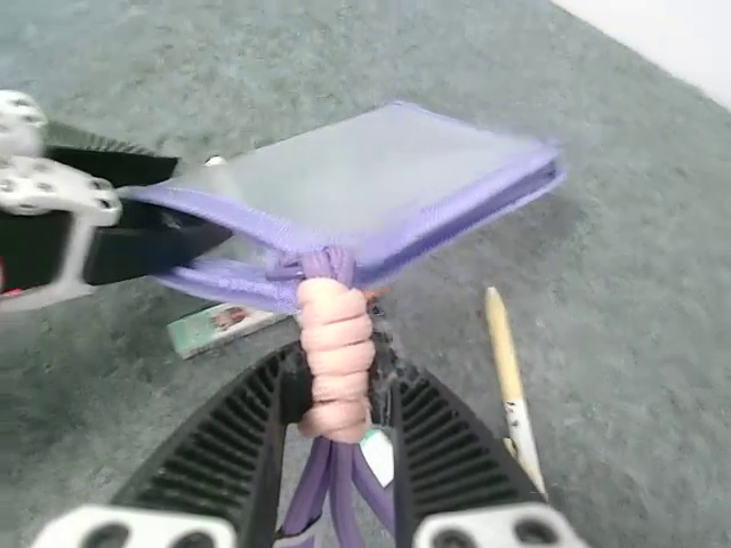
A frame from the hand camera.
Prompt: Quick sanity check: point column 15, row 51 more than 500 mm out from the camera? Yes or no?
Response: No

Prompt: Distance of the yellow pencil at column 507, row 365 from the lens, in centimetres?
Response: Approx. 29.1 cm

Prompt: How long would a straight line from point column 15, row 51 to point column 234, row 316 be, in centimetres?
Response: Approx. 26.7 cm

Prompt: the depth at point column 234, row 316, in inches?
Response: Approx. 10.7 in

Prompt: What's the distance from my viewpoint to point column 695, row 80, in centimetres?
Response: Approx. 42.2 cm

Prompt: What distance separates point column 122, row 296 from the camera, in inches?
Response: Approx. 11.1 in

